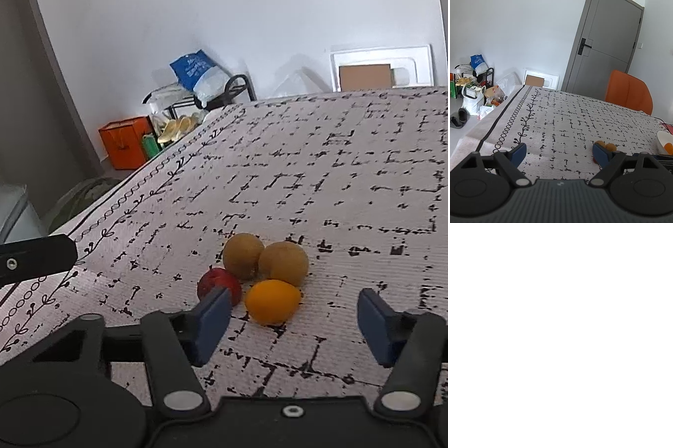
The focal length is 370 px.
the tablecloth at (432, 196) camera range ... 216 mm
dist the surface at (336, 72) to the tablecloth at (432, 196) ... 1544 mm
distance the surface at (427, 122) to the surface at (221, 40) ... 1745 mm
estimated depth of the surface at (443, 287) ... 164 mm
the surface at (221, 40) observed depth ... 1799 mm
